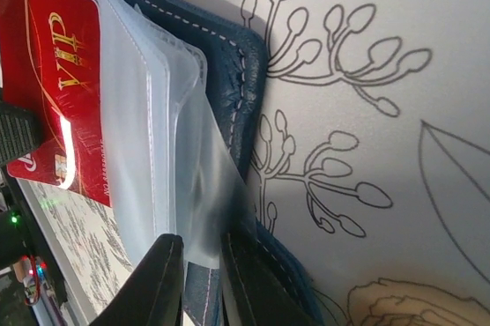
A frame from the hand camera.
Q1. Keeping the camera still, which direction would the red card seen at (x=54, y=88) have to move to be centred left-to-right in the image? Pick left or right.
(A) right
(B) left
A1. (A)

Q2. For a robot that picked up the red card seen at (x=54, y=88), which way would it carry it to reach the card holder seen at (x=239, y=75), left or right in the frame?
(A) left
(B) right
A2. (B)

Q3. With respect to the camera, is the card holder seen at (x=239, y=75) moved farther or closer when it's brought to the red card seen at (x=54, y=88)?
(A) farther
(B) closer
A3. (A)

